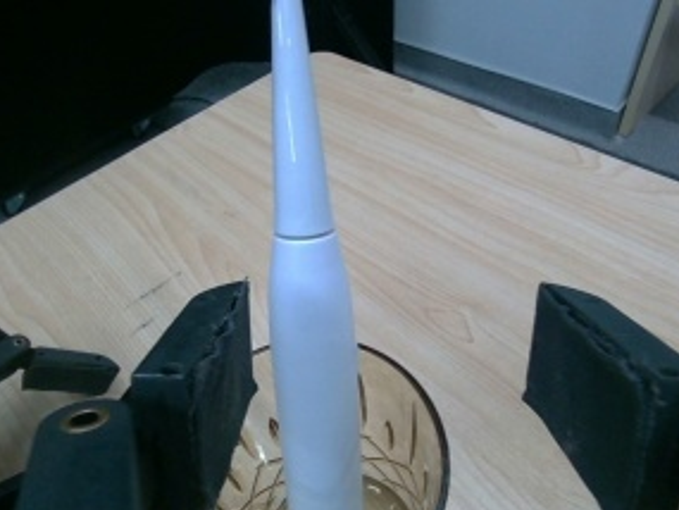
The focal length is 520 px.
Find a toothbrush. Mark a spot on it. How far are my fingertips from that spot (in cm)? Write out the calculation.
Where the fingertips would meet: at (387, 325), depth ≈ 11.2 cm
Toothbrush: at (315, 351), depth ≈ 13.4 cm
Forward = object depth - fingertip depth = 13.4 - 11.2 = 2.2 cm
Right of the fingertips ≈ -1.7 cm
Down from the fingertips ≈ 0.8 cm
Straight-line distance = √(forward² + right² + down²) = √(2.2² + (-1.7)² + 0.8²) = 2.9 cm
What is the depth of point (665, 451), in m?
0.070
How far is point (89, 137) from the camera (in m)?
1.385
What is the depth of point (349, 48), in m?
1.342
